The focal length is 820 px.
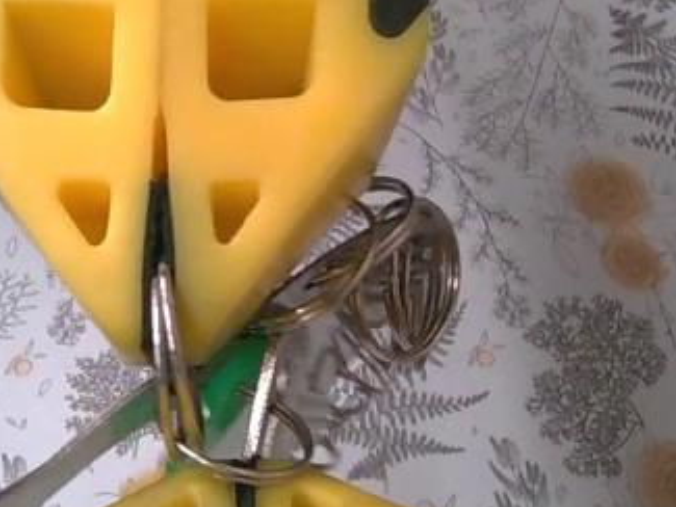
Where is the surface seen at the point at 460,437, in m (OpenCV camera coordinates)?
(0.050, 0.076, 0.352)

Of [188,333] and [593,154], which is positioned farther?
[593,154]

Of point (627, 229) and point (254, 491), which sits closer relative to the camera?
point (254, 491)

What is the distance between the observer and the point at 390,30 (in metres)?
0.076

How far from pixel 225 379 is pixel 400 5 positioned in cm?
4.5

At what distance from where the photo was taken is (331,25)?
0.076m

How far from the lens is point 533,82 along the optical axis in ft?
1.510

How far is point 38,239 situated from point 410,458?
29.0 cm

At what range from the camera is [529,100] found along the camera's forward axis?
1.484ft

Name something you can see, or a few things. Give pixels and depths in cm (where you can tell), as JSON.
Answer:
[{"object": "keyring", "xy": [167, 358]}, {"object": "keys", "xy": [231, 383], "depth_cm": 9.4}]

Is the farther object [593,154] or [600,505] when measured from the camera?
[593,154]

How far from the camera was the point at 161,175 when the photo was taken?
0.076 meters

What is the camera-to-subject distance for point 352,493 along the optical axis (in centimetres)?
8.3

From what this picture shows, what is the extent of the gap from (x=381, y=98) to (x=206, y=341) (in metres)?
0.029

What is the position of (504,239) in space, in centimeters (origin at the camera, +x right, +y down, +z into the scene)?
(7.9, -0.7, 40.5)

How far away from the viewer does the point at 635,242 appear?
1.345ft

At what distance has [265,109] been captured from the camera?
2.96 inches

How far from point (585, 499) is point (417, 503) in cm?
6.7
